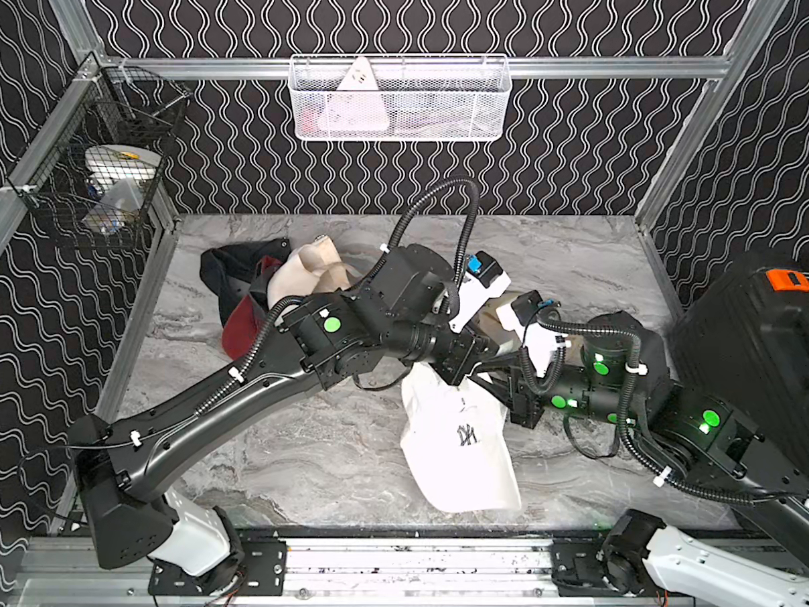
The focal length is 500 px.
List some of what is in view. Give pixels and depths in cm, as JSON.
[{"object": "navy baseball cap", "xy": [234, 267], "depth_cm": 99.6}, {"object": "black orange tool case", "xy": [751, 320], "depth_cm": 78.2}]
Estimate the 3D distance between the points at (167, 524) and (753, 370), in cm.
83.3
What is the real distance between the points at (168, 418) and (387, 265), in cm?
23.8
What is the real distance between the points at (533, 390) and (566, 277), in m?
0.673
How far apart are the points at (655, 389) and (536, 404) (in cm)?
13.1
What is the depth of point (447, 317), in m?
0.584
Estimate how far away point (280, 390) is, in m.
0.441
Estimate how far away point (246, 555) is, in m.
0.687
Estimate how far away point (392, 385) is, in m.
0.582
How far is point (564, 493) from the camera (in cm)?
83.3
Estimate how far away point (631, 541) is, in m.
0.663
